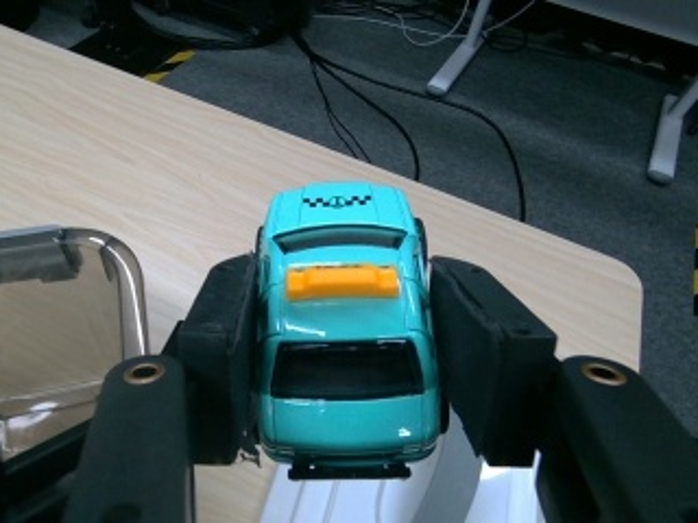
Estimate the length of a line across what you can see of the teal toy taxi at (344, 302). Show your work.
Actual size ~ 6.3 cm
Edge pixels: (344, 184), (344, 476)
Size in pixels = 476 - 184 = 292 px
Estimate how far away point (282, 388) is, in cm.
8.5
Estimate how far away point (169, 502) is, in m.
0.047
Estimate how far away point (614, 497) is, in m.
0.049
